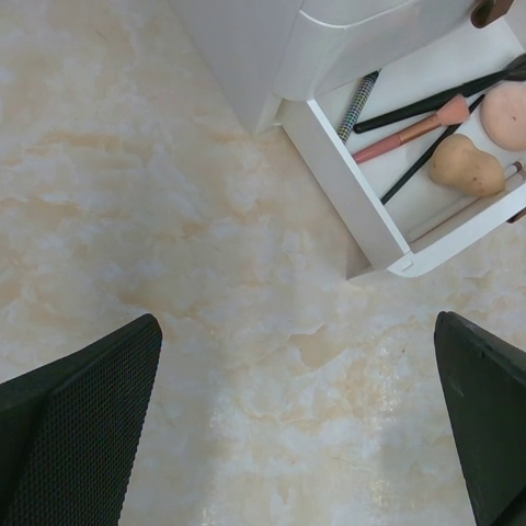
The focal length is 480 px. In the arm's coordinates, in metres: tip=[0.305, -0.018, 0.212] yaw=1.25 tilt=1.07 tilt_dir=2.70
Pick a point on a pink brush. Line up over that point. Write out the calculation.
Pink brush: pixel (452, 114)
Where the gripper would land: (237, 340)
Error right in the picture ≈ 0.160 m
Error up in the picture ≈ 0.173 m
Picture right, in the arm's axes = (cos(yaw), sin(yaw)) = (cos(1.25), sin(1.25)) = (0.315, 0.949)
Picture up, in the arm's axes = (-sin(yaw), cos(yaw)) = (-0.949, 0.315)
Move = error right × picture right + error up × picture up = 0.160 × (0.315, 0.949) + 0.173 × (-0.949, 0.315) = (-0.114, 0.206) m
Target = tip + move = (0.305, -0.018) + (-0.114, 0.206) = (0.191, 0.188) m
Distance to move = √((-0.114)² + 0.206²) = 0.235 m
Already lined up (within 0.02 m)? 0.235 ≥ 0.02, so no
